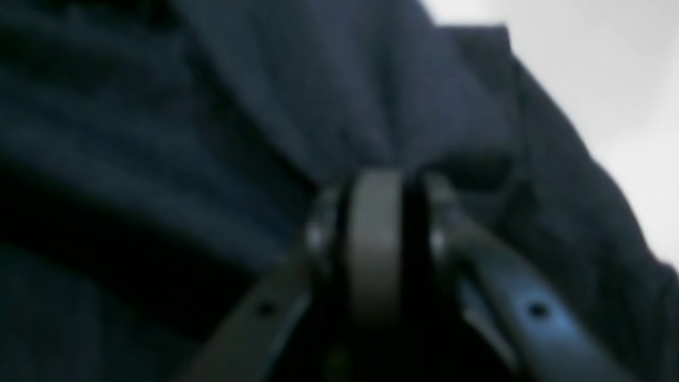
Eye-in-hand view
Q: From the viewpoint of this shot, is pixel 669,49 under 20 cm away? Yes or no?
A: No.
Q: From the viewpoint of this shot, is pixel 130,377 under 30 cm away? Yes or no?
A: Yes.
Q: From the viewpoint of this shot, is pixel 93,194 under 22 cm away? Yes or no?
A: Yes.
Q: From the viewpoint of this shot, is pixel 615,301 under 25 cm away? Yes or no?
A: Yes.
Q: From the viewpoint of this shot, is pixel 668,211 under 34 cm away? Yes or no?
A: Yes.
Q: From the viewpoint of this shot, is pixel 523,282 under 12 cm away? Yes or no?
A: Yes.
